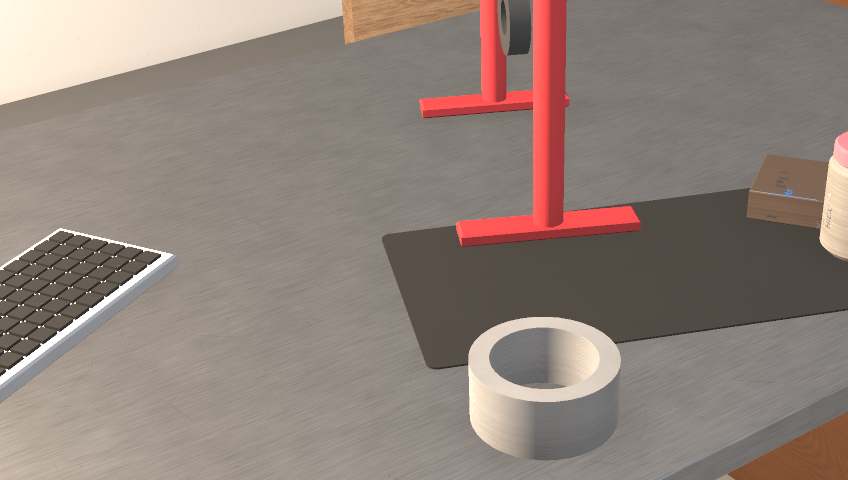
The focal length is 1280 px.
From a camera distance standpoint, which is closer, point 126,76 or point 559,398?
point 559,398

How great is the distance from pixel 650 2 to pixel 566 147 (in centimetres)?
47.6

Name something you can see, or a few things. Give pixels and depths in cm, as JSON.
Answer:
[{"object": "box", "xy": [789, 191], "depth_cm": 112.8}]

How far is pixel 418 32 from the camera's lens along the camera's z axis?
1.621 meters

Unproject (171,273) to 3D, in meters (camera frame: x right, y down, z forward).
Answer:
(-0.218, 0.029, 1.101)

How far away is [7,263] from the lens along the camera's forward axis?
109.9 cm

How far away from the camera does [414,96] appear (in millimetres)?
1433

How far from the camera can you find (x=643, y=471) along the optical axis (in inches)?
33.19

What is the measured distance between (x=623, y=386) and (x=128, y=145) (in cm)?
65.1

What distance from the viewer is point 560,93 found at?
41.81 inches

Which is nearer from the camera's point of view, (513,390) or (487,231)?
(513,390)

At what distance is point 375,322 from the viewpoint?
40.09 inches

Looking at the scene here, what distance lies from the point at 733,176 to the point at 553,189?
223 millimetres

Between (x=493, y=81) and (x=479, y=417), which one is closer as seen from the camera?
(x=479, y=417)

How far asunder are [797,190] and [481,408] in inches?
16.62

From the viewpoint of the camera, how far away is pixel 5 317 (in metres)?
1.014

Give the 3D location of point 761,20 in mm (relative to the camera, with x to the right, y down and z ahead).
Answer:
(426, -277, 1611)

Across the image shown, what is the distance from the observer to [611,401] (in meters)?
0.862
